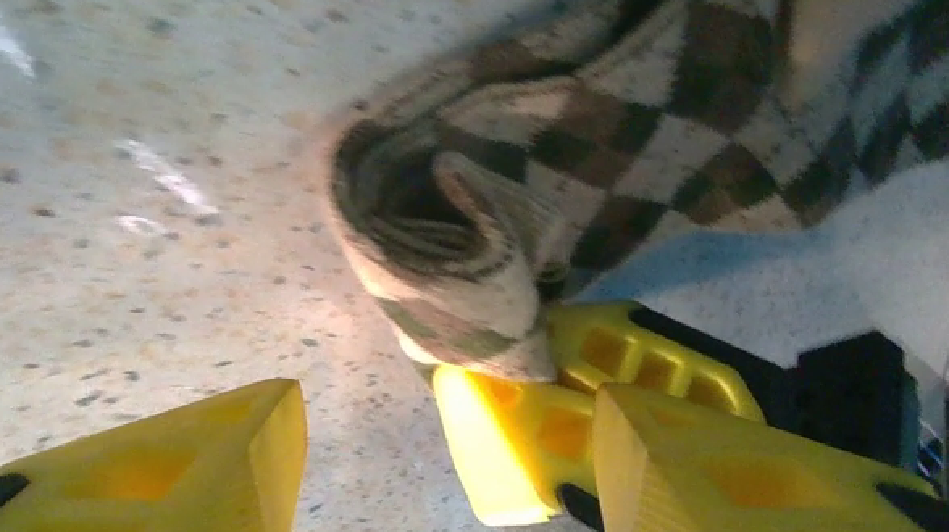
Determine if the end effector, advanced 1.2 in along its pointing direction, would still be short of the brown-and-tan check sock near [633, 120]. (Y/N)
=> Y
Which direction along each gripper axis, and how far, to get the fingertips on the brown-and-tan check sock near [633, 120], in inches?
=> Right by 1.4 in, up by 1.1 in, forward by 1.9 in
